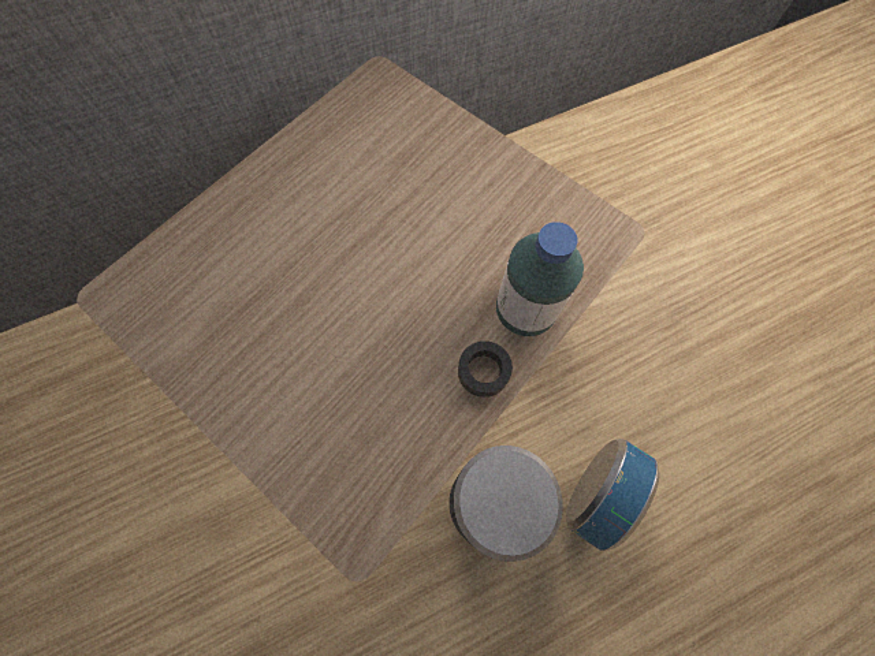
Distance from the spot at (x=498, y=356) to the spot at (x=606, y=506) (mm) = 161 millimeters
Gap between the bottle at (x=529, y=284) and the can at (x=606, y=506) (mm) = 119 millimeters
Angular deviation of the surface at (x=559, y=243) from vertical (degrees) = 90°
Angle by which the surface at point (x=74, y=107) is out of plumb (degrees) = 0°
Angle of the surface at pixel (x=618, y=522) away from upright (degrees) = 56°
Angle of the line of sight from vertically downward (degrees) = 21°
